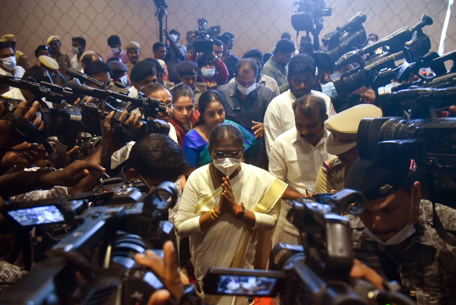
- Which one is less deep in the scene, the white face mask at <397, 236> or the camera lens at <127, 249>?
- The camera lens sits closer.
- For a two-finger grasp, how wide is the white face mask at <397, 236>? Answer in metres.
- Best guess: 0.17 metres.
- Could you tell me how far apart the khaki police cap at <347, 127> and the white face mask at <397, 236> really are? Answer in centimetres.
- Close to 48 centimetres.
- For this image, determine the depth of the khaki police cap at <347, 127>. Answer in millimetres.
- 1787 millimetres.
